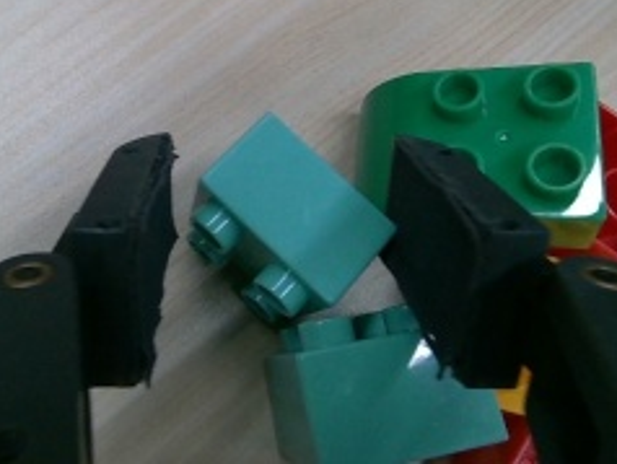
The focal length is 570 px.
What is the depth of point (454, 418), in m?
0.081
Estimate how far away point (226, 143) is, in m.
0.136
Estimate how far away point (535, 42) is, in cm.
15.8
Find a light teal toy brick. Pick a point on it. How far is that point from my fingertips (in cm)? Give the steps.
Where the fingertips would meet: pixel (281, 190), depth ≈ 11.4 cm
Light teal toy brick: pixel (283, 224), depth ≈ 8.6 cm
Ahead = object depth - fingertip depth = 8.6 - 11.4 = -2.8 cm
Right of the fingertips ≈ -0.2 cm
Down from the fingertips ≈ 0.3 cm
Straight-line distance = √(ahead² + right² + down²) = √((-2.8)² + (-0.2)² + 0.3²) = 2.8 cm
